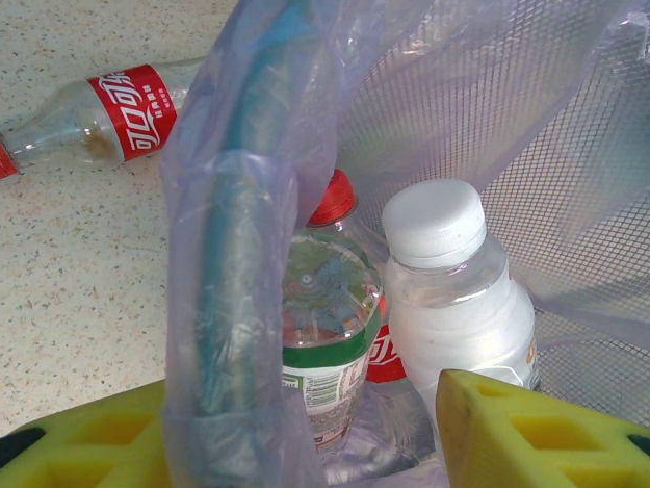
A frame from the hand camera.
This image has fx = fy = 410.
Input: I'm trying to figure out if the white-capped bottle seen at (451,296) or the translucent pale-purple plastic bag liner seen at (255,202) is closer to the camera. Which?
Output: The translucent pale-purple plastic bag liner.
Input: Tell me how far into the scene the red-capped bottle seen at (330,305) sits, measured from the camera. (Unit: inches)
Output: 5.9 in.
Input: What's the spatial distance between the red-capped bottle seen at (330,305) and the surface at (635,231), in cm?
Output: 17.4 cm.
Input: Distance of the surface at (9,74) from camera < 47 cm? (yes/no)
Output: Yes.
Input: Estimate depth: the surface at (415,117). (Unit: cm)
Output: 18.0 cm.
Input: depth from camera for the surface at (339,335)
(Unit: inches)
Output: 5.8 in.
